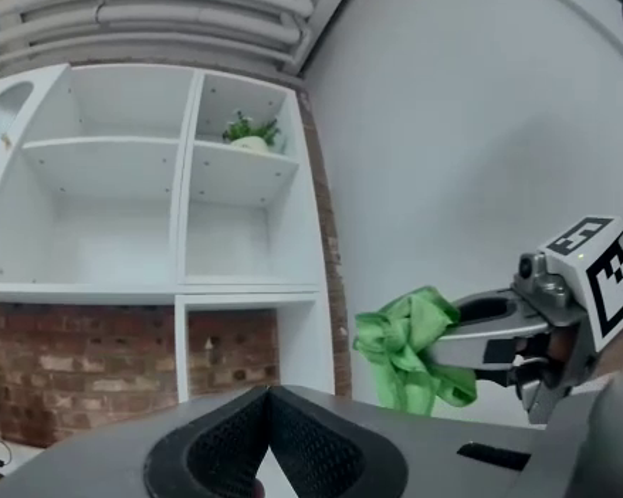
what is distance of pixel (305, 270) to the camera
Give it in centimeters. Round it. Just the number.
49
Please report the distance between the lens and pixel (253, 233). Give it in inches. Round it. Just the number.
27
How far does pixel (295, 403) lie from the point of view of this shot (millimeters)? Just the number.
80
